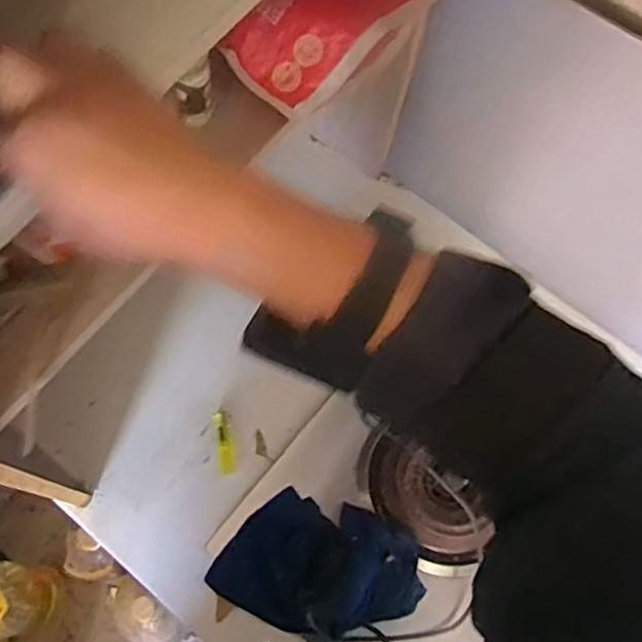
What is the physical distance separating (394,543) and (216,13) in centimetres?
60.2

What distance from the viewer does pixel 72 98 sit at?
327 mm

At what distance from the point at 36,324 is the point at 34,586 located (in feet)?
3.913

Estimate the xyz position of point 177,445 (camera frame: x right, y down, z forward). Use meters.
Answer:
(-0.183, 0.158, 0.839)

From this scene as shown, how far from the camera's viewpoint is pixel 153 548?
0.798 metres

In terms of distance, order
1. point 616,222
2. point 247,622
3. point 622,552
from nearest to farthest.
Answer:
point 622,552 → point 247,622 → point 616,222

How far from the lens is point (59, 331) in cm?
53.1

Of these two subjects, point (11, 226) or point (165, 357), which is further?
point (165, 357)

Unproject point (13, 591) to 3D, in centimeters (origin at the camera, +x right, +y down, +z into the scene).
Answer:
(-68.5, 60.5, 143.4)

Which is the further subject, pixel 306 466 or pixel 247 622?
pixel 306 466

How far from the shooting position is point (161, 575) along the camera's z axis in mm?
792

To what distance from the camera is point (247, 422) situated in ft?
2.824

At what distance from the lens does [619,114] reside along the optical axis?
0.954 meters

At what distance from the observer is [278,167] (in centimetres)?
96.4

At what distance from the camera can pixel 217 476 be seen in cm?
83.8

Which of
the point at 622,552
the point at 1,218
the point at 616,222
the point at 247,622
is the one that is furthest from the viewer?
the point at 616,222

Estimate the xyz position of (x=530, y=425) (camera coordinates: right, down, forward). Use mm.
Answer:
(97, 49, 325)

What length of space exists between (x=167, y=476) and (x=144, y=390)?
12.0 cm

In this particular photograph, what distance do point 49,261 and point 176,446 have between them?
0.379 m

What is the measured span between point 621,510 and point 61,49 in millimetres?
346

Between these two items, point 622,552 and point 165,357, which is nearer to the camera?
point 622,552

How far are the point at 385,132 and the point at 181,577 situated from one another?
2.051 ft

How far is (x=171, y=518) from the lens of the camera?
0.813m
